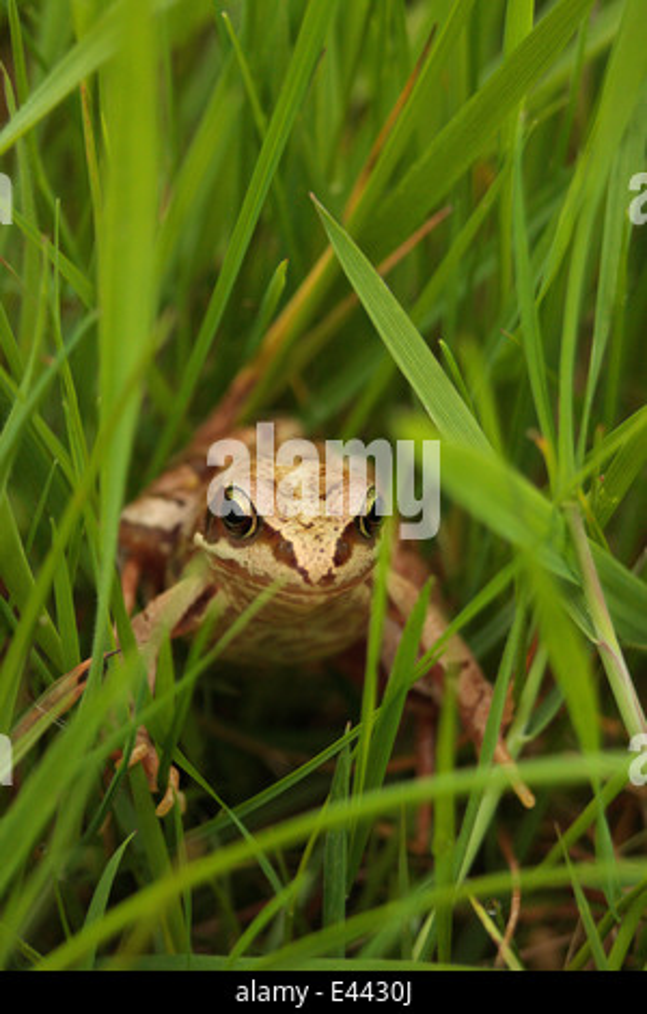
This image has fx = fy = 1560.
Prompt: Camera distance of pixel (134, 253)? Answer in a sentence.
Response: I'd estimate 4.6in.

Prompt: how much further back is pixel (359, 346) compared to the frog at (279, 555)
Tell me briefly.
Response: 1.2in farther.

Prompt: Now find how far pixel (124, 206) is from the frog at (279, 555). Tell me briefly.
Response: roughly 2.1in

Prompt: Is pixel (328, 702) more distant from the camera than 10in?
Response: No

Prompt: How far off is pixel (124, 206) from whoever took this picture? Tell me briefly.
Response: Approximately 4.5in.

